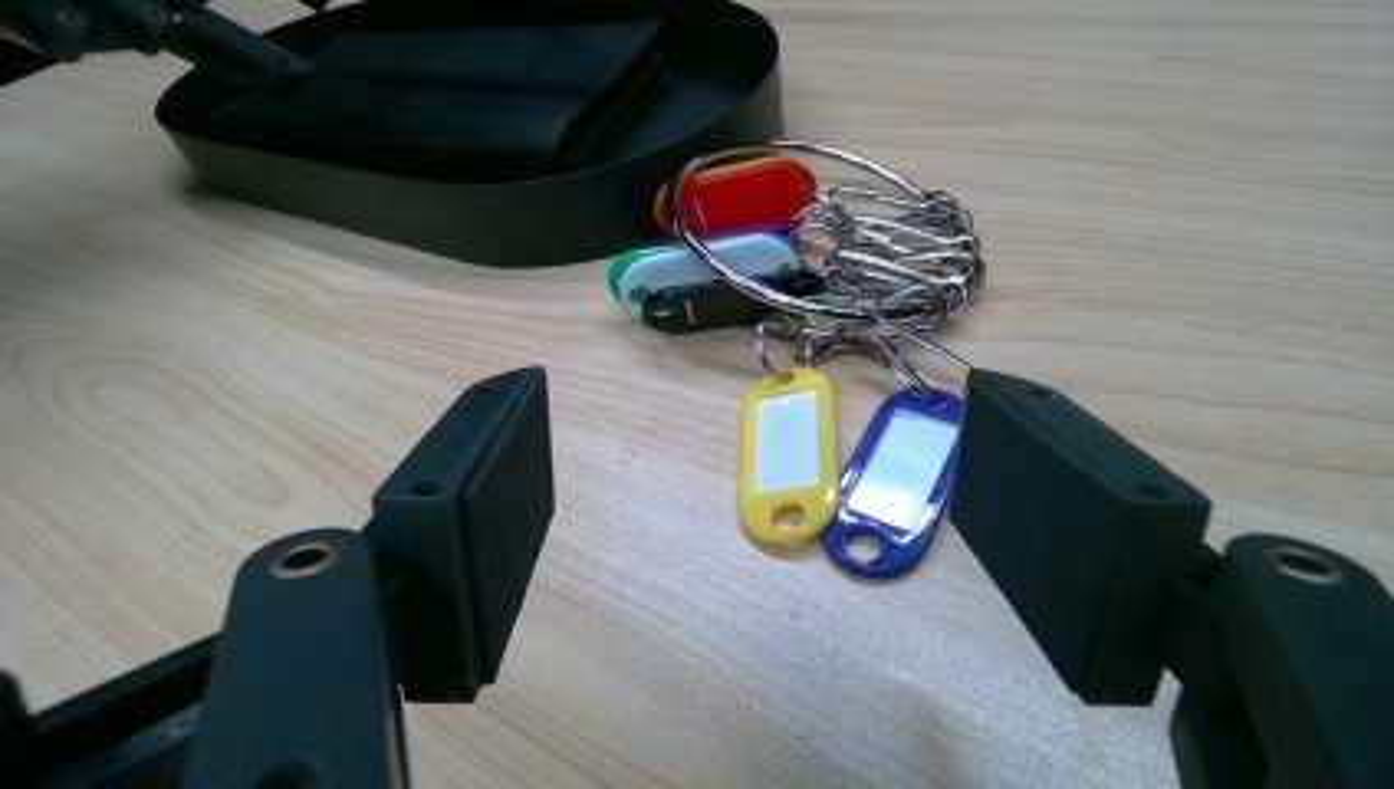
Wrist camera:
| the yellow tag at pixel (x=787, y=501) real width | 2.0 centimeters |
